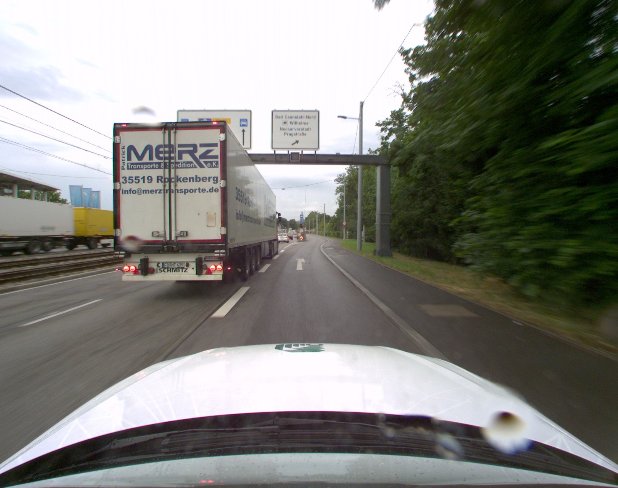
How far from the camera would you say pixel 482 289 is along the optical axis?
7258 millimetres

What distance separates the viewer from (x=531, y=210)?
5207 millimetres

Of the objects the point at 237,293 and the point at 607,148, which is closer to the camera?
the point at 607,148

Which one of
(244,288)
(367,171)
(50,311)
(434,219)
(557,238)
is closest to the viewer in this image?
(557,238)

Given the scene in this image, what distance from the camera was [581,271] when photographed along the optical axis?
4.19 m

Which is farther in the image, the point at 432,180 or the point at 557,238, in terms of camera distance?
the point at 432,180

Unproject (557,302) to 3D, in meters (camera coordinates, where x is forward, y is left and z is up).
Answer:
(4.79, -3.80, -0.87)

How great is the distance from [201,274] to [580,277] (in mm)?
6490

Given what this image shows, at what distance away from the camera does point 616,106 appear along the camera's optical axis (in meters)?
3.38

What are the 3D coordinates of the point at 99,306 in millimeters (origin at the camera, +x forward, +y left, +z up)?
(5858, 4247, -1252)

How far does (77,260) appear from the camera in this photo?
15.4 m

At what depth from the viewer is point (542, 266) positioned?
5.40 metres

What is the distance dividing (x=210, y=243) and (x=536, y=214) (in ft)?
19.7

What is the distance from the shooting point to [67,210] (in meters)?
24.1

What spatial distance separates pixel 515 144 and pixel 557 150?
227 centimetres

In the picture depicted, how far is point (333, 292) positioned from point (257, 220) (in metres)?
5.05

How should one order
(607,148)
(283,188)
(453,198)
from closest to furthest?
(607,148)
(453,198)
(283,188)

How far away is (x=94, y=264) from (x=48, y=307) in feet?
26.1

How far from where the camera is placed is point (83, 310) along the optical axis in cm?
577

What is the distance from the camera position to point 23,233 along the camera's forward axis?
20083 millimetres

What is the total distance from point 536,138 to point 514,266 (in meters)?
2.89

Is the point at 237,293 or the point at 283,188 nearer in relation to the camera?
the point at 237,293

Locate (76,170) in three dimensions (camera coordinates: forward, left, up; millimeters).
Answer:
(5549, 4573, 1431)
